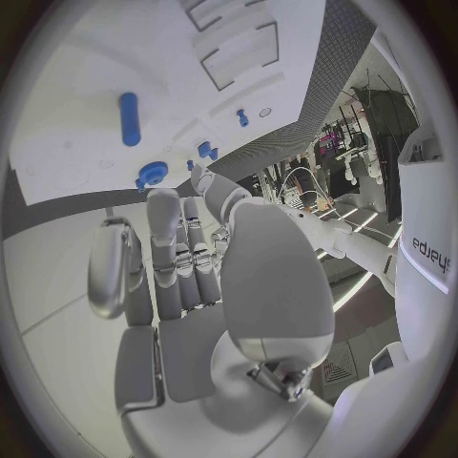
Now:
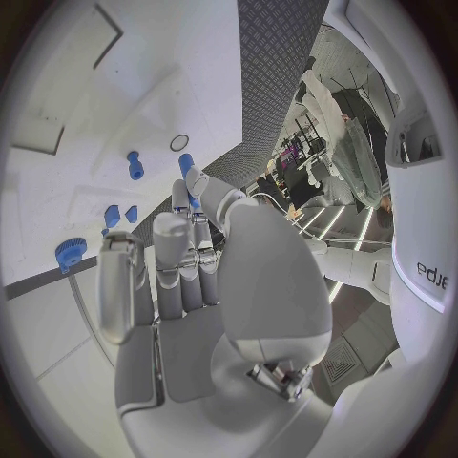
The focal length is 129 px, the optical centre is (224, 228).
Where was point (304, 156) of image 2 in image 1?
[345, 147]
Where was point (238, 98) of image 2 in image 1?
[303, 95]
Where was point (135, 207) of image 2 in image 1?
[216, 149]
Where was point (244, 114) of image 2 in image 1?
[304, 104]
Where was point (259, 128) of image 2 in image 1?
[311, 111]
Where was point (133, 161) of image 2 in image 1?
[241, 115]
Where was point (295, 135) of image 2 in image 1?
[337, 122]
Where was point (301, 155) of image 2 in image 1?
[342, 145]
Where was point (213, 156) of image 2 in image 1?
[276, 127]
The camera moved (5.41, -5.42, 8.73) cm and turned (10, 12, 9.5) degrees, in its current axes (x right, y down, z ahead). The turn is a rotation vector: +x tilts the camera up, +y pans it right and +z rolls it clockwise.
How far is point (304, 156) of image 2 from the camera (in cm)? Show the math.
Same point in image 1: (345, 147)
Lens distortion: too large to triangulate
Depth ≈ 234.3 cm
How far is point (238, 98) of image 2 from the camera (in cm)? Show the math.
Same point in image 1: (303, 95)
Lens distortion: too large to triangulate
Depth ≈ 11.7 cm
